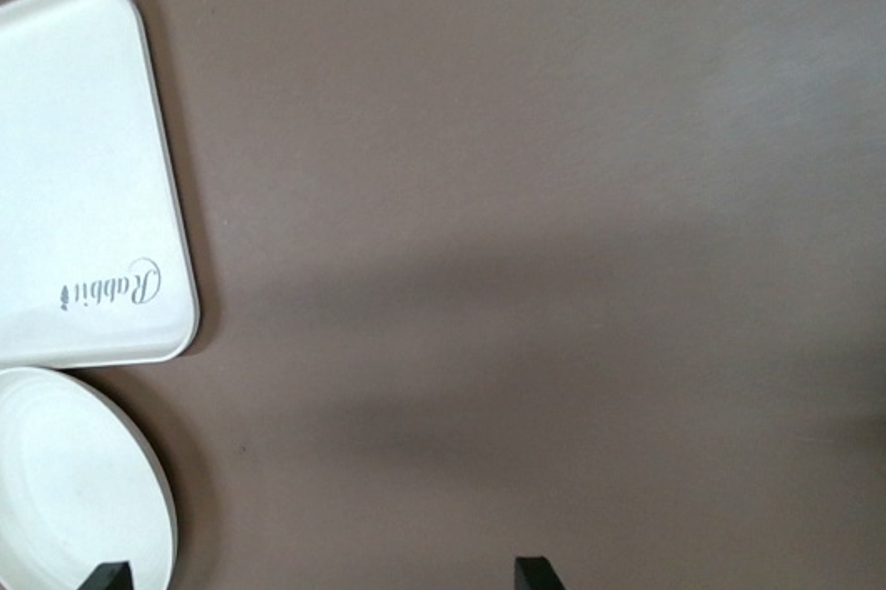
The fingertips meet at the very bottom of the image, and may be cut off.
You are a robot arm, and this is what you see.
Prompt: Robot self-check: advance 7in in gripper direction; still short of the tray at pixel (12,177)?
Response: Yes

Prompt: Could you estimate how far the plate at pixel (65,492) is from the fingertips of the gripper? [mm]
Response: 374mm

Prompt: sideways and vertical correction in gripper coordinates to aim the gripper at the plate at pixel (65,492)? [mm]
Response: Left: 207mm / down: 90mm

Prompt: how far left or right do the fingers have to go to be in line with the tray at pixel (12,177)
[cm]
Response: Left: 21.3cm

